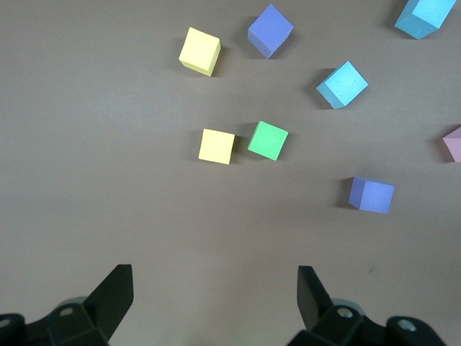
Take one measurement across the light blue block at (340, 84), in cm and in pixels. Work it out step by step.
Real size ≈ 6.4 cm
Opposite edges: (331, 73), (353, 98)
Apparent size = √((353 - 331)² + (98 - 73)²) = 33 px
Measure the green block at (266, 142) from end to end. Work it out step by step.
Real size ≈ 6.2 cm
Opposite edges: (261, 155), (273, 126)
Apparent size = √((273 - 261)² + (155 - 126)²) = 31 px
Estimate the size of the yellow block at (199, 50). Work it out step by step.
Real size ≈ 6.8 cm
Opposite edges: (193, 69), (206, 34)
Apparent size = √((206 - 193)² + (69 - 34)²) = 37 px
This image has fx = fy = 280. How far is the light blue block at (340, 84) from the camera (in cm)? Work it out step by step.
Distance = focal length · real size / apparent size = 280 · 6.4 / 33 = 54.3 cm
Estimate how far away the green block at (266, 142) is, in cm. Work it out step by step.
Distance = focal length · real size / apparent size = 280 · 6.2 / 31 = 56.0 cm
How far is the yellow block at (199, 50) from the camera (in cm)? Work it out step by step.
Distance = focal length · real size / apparent size = 280 · 6.8 / 37 = 51.5 cm
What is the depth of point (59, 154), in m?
0.623
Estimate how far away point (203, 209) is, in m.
0.637
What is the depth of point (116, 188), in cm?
63.2
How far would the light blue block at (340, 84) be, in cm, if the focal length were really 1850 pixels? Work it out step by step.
Distance = focal length · real size / apparent size = 1850 · 6.4 / 33 = 358.8 cm
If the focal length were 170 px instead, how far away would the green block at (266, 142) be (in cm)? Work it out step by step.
Distance = focal length · real size / apparent size = 170 · 6.2 / 31 = 34.0 cm
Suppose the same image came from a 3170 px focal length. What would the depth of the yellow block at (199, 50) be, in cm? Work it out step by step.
Distance = focal length · real size / apparent size = 3170 · 6.8 / 37 = 582.6 cm
